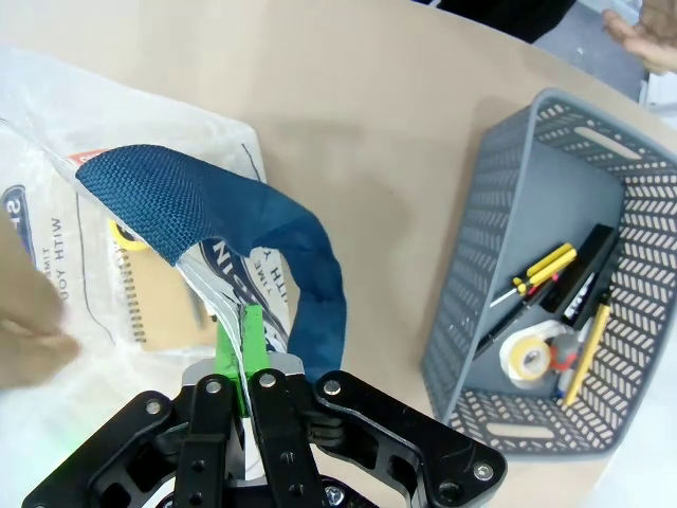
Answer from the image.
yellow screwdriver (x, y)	x=540, y=270
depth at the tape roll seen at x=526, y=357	32.6 cm
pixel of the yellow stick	x=587, y=355
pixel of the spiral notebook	x=160, y=307
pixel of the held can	held can not found
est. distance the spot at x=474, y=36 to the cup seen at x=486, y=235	can't see any cup
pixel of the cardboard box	no cardboard box in this image
